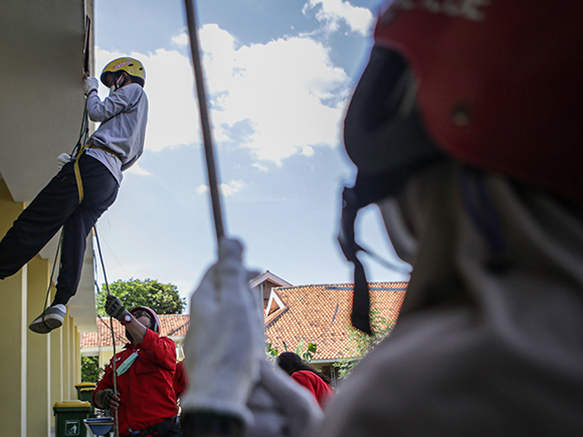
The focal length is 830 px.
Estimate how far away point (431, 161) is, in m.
1.655
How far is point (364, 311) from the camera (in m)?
1.840
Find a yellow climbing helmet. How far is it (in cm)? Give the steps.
Pixel: (127, 68)
Endpoints: (104, 67), (144, 70)
Size in pixels = √((144 − 104)² + (70 − 67)²) = 40 px
Physical size ≈ 23.7 cm
Depth = focal length × physical size / size in pixels = 830 × 23.7 / 40 = 491.8 cm
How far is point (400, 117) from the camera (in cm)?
168.4
